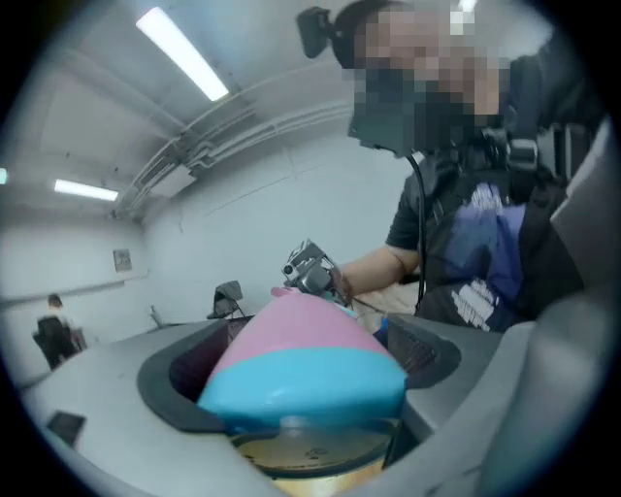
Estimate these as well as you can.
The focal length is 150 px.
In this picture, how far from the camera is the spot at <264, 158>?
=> about 276.0 centimeters
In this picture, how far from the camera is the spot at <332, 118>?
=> about 262.4 centimeters
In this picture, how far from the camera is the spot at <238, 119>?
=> about 208.6 centimeters
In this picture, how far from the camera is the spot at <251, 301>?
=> about 259.6 centimeters
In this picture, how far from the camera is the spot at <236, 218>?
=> about 272.4 centimeters
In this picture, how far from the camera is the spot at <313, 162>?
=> about 267.5 centimeters
